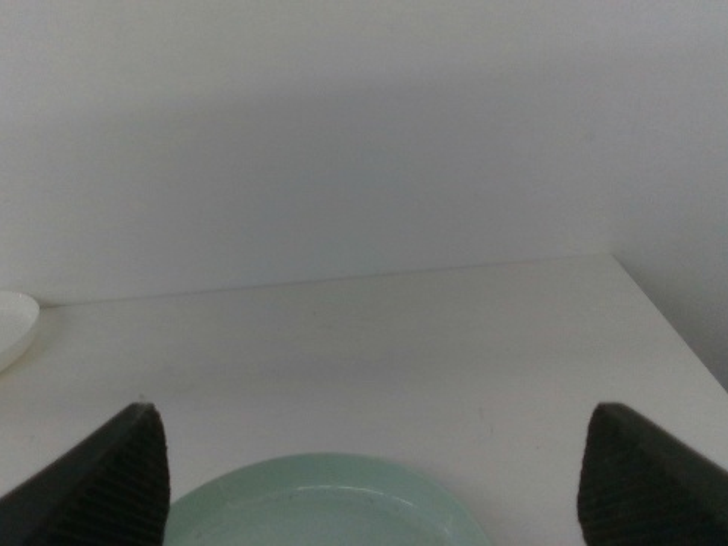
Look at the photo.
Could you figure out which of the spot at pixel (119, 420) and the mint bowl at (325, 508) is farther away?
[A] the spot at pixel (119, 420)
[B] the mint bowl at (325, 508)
[B]

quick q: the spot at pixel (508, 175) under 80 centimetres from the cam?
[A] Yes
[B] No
[A]

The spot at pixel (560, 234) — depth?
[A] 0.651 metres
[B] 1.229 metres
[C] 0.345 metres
[A]

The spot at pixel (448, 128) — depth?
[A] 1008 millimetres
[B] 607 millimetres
[B]

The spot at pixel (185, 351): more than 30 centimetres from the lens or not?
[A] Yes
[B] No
[A]

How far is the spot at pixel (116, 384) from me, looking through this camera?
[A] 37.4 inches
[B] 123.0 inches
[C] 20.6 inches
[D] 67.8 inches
[C]

